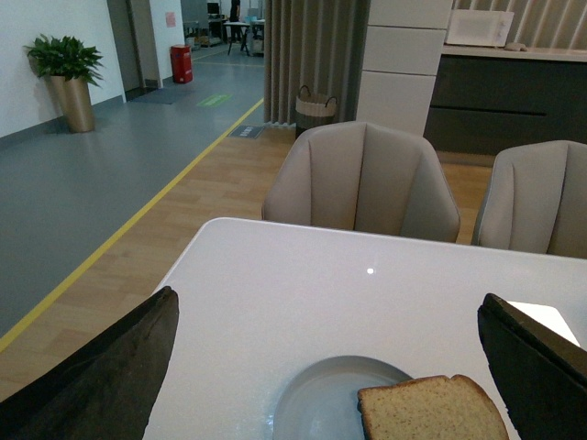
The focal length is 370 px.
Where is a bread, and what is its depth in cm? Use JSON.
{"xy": [431, 413], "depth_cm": 39.2}
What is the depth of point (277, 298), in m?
0.627
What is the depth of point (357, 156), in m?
0.929
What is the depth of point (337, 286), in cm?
65.5
